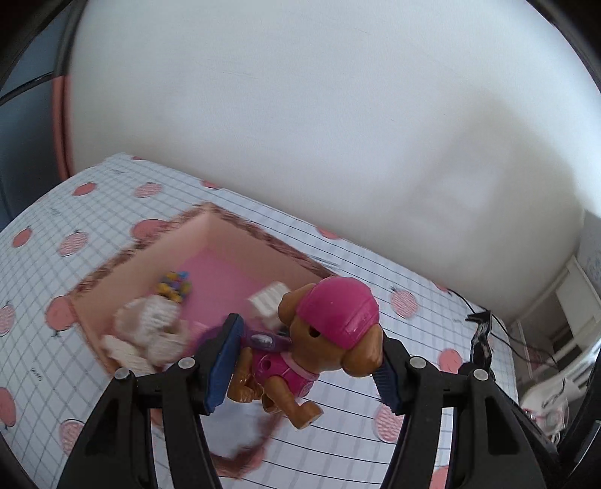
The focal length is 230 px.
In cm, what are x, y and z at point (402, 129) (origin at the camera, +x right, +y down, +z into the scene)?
(19.6, -24.4, 36.2)

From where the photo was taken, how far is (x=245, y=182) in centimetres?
53.0

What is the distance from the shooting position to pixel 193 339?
0.681 ft

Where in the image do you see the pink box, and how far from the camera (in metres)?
(240, 241), 0.308 metres

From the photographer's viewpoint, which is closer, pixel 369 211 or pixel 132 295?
pixel 132 295

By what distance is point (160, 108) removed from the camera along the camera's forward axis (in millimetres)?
468

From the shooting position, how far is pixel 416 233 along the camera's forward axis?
47.1cm

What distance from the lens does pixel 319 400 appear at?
0.233m

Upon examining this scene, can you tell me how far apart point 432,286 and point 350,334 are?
1.512 feet

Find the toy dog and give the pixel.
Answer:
(319, 335)

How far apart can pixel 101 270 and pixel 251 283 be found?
0.674 feet

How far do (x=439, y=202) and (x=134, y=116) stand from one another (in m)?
0.906

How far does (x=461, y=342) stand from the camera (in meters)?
0.353

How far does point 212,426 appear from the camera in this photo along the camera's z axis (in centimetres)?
17.9

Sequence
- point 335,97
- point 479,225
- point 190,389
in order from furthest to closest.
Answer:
point 479,225 > point 335,97 > point 190,389

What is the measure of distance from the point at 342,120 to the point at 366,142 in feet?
0.209

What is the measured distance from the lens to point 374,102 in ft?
1.147

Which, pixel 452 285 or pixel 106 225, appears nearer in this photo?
pixel 106 225

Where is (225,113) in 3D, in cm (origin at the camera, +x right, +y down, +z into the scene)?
(-17.2, -33.4, 44.2)
